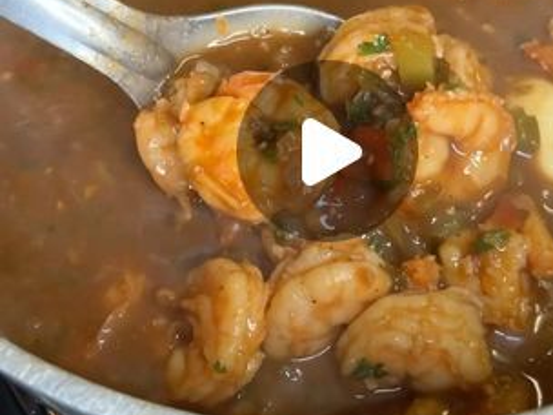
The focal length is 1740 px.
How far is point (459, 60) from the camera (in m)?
0.549
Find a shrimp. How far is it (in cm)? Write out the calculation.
Position in the image: (392, 35)
Endpoints: (328, 42), (479, 59)
Size in the image = √((479 − 328)² + (59 − 42)²) = 152 px
True size ≈ 4.8 cm
Distance = focal length × true size ÷ size in the image = 1740 × 4.8 ÷ 152 = 54.9 cm
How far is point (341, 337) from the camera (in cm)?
51.0
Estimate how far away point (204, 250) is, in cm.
53.5
